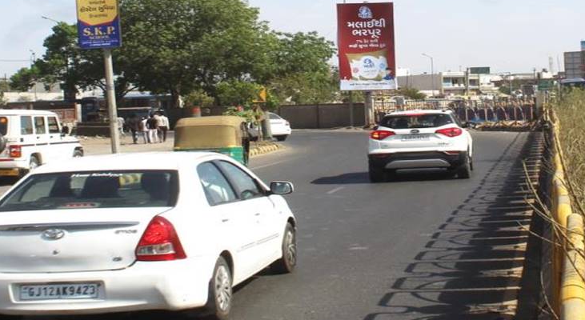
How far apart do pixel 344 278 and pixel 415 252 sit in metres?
1.84

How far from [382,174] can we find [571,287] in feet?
57.9

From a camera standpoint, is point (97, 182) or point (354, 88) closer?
point (97, 182)

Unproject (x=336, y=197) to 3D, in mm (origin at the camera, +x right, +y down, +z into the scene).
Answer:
(825, 697, 18908)

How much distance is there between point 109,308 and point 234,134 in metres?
18.9

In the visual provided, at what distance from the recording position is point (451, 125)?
21.2 m

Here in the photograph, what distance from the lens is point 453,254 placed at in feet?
36.2

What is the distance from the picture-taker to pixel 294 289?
9.38 meters

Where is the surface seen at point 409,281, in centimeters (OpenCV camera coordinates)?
(110, 114, 950)

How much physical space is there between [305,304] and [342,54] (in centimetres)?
4902

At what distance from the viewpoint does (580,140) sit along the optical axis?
1178 centimetres

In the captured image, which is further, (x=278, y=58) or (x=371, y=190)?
(x=278, y=58)

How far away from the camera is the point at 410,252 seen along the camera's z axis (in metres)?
11.4

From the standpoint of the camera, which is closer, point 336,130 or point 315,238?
point 315,238

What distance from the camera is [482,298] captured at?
8.52 meters

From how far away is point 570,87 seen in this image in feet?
113

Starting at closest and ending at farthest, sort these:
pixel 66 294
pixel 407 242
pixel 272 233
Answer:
pixel 66 294
pixel 272 233
pixel 407 242

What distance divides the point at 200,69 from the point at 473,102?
60.7 feet

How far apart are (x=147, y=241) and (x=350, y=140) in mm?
40783

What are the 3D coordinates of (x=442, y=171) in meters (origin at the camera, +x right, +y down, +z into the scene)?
(3.55, 0.27, 23.74)

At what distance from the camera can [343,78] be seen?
57.7m

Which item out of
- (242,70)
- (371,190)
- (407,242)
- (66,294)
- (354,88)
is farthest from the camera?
(242,70)

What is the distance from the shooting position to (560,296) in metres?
4.50
